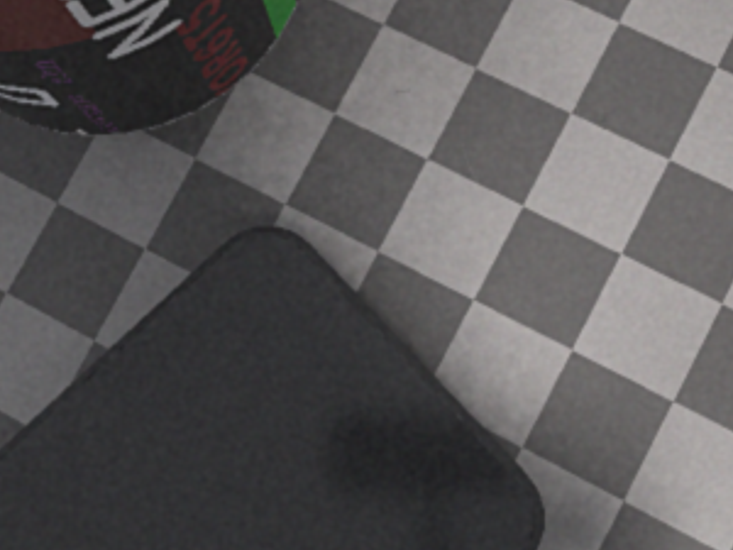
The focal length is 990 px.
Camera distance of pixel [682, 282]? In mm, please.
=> About 168 mm.
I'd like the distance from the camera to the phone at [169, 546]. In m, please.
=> The depth is 0.157 m.
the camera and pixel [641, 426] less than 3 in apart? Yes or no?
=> No
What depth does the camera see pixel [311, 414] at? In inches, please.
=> The camera is 6.3 in from pixel [311, 414].
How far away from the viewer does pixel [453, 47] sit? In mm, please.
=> Its depth is about 178 mm.
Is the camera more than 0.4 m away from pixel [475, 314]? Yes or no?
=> No
